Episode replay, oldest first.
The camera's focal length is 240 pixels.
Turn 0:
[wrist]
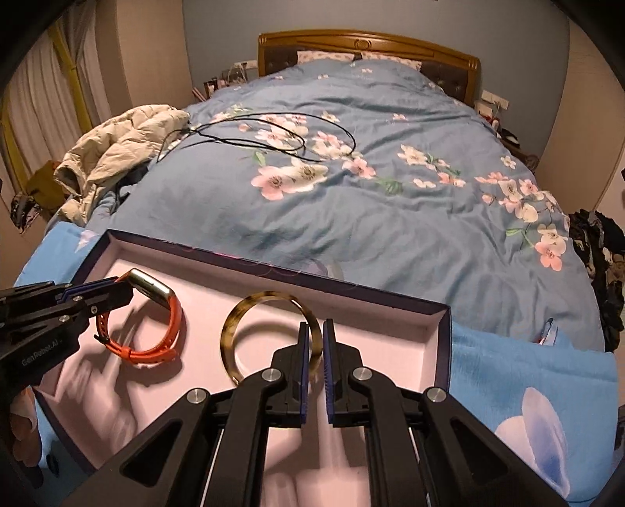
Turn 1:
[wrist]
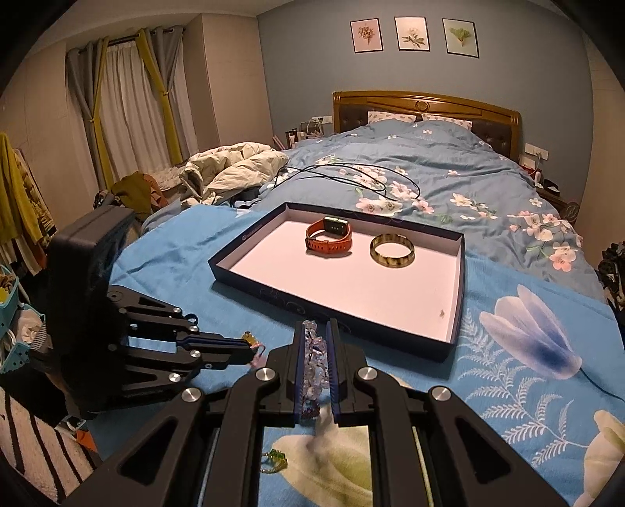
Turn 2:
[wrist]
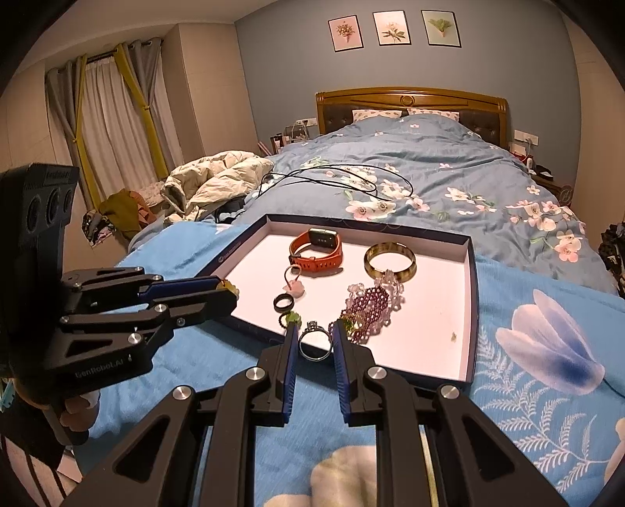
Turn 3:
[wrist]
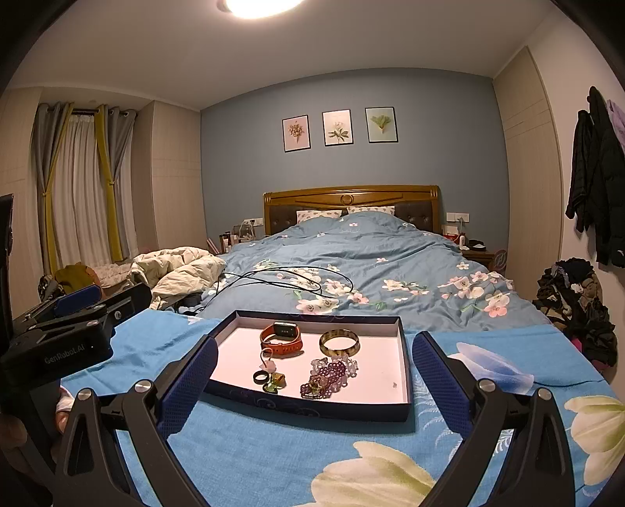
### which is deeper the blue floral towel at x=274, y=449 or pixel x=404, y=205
Pixel x=404, y=205 is further.

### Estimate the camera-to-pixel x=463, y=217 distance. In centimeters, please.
205.6 cm.

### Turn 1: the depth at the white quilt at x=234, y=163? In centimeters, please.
Its depth is about 89.4 cm.

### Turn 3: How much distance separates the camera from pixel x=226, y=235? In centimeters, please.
Close to 259.7 cm.

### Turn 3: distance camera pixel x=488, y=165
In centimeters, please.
Looks like 180.8 cm.

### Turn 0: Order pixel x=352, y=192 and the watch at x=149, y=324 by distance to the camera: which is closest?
The watch at x=149, y=324, I think.

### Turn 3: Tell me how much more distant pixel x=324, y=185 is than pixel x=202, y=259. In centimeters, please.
Something like 134.3 cm.

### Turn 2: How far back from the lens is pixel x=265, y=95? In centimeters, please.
Maybe 223.6 cm.

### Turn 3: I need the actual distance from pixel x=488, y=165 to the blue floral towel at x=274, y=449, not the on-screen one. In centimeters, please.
About 274.6 cm.

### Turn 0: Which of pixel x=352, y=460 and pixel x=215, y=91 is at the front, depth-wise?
Pretty sure it's pixel x=352, y=460.

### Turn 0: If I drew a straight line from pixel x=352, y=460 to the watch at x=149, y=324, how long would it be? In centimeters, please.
Roughly 16.9 cm.

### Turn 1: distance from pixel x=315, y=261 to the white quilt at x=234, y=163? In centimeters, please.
Around 79.1 cm.

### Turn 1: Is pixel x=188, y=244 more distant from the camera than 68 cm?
No

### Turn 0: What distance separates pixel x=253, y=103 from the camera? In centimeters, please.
Approximately 61.1 cm.

